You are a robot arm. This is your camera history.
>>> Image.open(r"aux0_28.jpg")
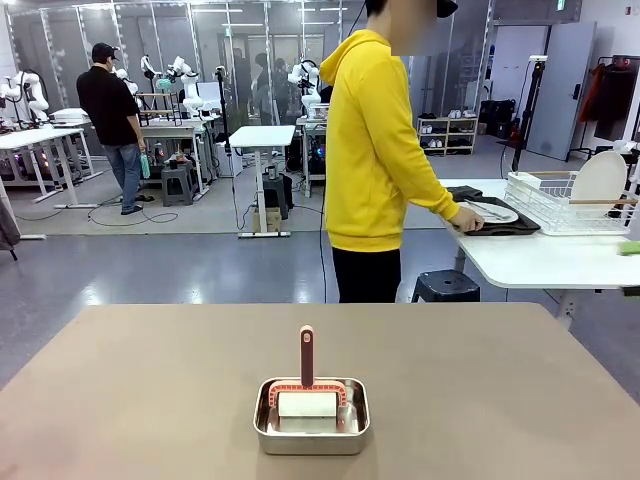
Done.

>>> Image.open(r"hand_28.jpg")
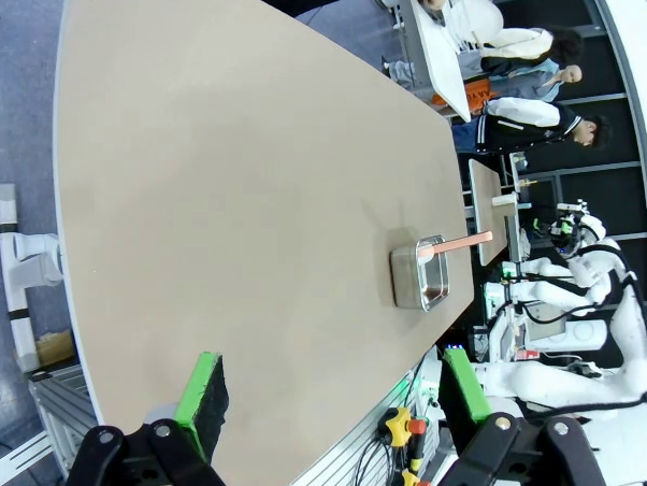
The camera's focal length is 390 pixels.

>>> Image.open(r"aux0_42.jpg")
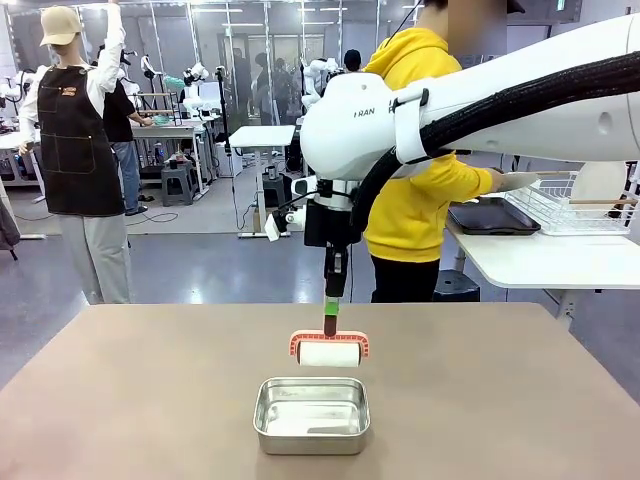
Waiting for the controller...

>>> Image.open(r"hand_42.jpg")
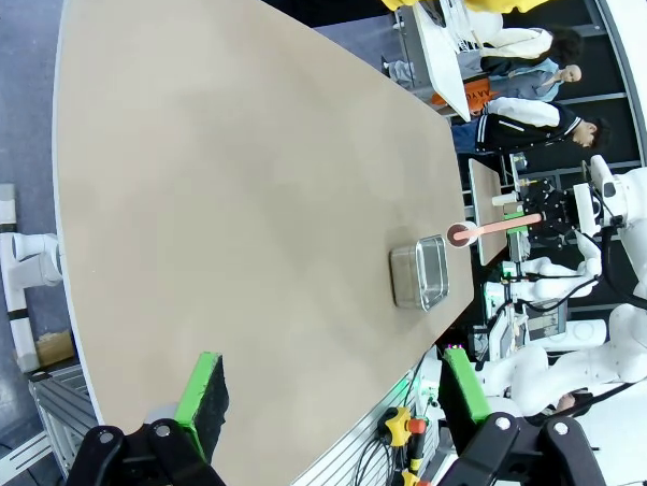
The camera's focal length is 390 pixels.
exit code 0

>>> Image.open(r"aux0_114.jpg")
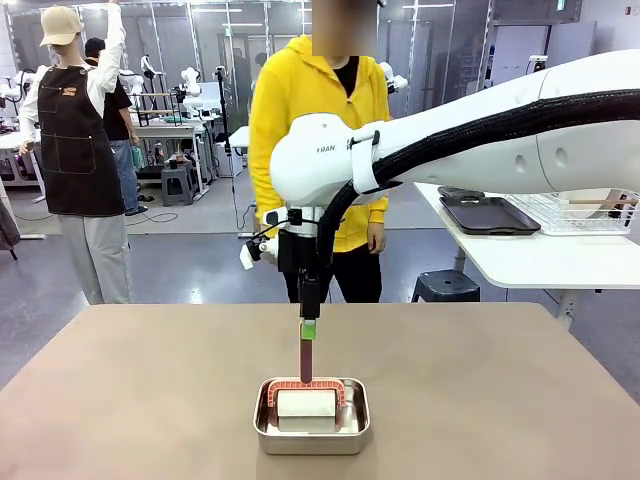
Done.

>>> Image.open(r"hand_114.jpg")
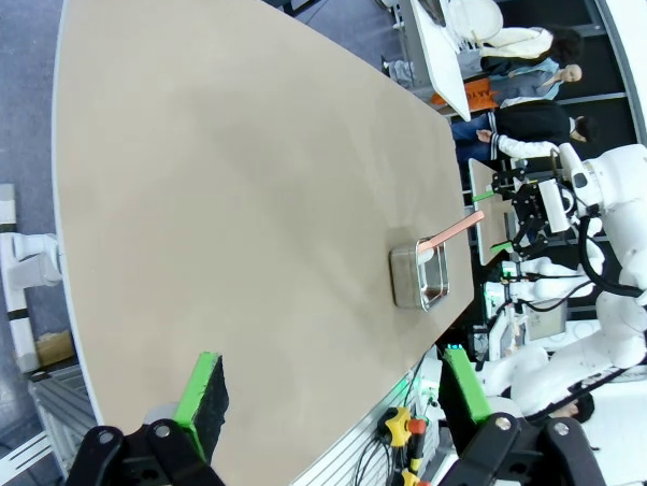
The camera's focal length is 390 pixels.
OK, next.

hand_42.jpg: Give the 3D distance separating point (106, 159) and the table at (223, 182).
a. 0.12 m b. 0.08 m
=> a
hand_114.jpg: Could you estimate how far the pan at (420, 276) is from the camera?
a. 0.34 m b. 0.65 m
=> b
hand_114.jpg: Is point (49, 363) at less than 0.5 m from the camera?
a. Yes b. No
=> b
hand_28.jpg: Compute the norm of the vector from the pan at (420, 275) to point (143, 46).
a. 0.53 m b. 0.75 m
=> a
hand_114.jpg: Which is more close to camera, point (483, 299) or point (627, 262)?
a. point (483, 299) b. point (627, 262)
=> b
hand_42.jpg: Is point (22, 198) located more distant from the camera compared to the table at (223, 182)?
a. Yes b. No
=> a
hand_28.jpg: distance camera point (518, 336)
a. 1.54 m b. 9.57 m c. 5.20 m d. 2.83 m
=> d
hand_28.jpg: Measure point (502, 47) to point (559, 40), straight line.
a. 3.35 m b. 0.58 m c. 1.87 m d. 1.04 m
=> b
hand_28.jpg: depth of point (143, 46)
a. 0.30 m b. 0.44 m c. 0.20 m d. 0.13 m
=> a
